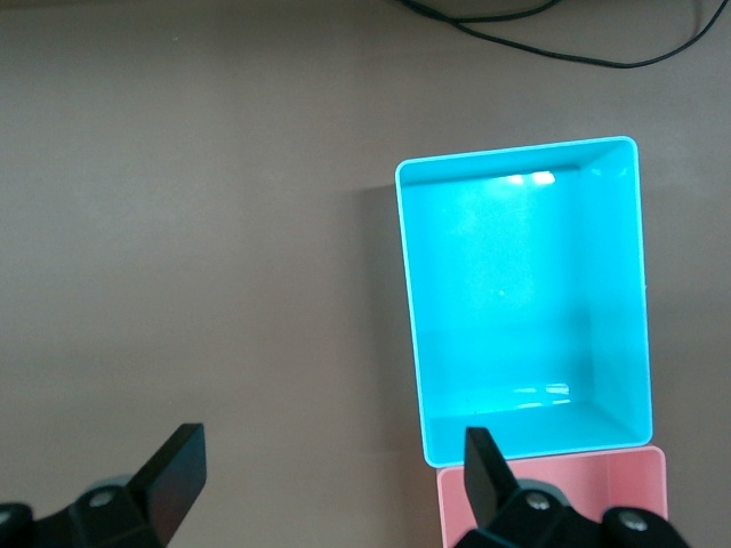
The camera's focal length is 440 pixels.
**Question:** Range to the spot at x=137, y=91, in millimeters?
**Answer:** around 529mm

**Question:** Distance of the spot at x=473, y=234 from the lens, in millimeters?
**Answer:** around 534mm

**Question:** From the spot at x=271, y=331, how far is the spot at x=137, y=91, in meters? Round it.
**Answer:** around 0.33m

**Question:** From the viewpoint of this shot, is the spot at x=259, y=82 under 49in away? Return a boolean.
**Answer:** true

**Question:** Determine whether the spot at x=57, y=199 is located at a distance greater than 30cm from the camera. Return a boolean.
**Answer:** true

